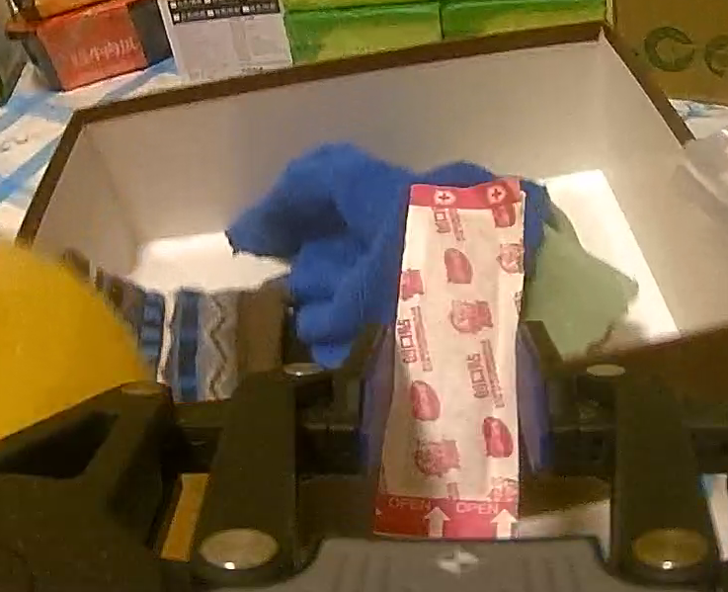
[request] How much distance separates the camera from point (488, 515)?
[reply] 14.2 centimeters
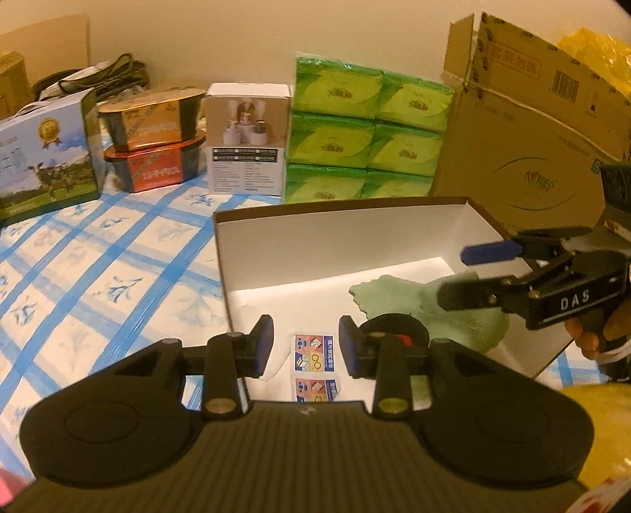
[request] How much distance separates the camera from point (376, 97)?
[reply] 39.5 centimeters
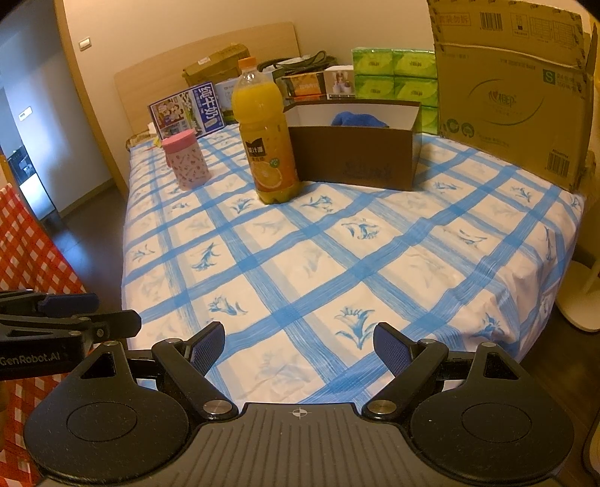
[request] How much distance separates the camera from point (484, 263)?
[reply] 31.2 centimeters
